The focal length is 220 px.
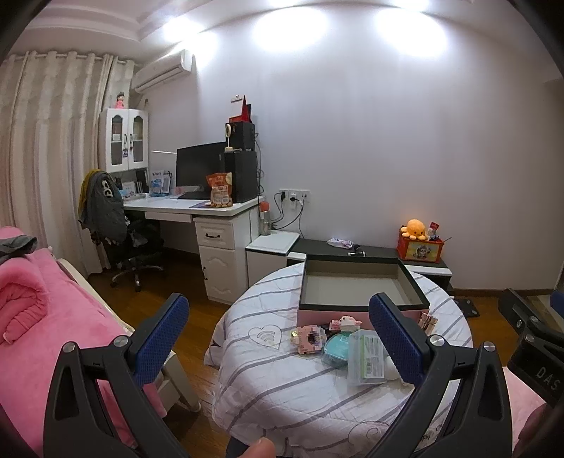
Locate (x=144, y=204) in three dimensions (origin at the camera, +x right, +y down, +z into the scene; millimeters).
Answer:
(-1146, -233, 1625)

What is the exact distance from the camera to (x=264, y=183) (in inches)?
68.47

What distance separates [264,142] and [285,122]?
0.23m

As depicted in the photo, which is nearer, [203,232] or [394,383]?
[394,383]

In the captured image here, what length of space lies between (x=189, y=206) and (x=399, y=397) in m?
1.54

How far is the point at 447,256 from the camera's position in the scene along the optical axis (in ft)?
4.58

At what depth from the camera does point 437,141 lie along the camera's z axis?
1.19 metres

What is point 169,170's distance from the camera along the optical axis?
6.711 feet

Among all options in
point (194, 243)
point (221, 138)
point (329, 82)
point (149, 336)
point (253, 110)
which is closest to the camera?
point (149, 336)

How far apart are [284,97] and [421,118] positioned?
1070mm

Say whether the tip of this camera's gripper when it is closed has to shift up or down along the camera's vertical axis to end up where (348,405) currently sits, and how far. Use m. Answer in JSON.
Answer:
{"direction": "down", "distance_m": 0.215}

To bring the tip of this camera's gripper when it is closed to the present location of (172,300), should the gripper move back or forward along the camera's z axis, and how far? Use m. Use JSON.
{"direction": "back", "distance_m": 0.035}

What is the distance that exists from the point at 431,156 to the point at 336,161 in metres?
0.76

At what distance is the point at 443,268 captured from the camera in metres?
1.16

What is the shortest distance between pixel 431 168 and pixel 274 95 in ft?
4.41

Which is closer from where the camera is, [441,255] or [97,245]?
[441,255]

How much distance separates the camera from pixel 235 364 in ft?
1.06

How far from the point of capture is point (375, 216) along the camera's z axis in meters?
1.53

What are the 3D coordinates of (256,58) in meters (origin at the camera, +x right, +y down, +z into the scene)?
(-0.174, -1.492, 1.423)

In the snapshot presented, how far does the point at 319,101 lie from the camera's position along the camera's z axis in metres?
1.41

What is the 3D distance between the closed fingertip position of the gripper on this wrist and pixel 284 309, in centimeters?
35.5

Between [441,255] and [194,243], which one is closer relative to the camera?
[441,255]

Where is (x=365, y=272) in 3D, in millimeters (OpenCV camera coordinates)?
(255, 118, 587)

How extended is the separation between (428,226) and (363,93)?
1135 mm

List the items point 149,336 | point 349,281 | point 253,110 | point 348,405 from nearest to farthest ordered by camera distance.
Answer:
point 149,336
point 348,405
point 349,281
point 253,110

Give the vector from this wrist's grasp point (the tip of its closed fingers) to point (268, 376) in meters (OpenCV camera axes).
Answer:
(-0.013, 0.195, 0.161)

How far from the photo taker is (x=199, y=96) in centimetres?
169.0
